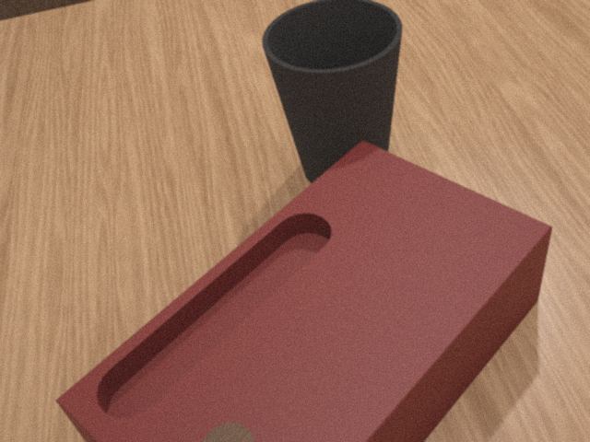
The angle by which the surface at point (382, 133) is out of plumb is 7 deg.
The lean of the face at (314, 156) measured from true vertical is 7 deg.
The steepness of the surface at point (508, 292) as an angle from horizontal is 90 deg.
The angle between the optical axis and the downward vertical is 45 deg.
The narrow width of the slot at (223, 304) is 28 mm.
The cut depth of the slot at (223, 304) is 15 mm.
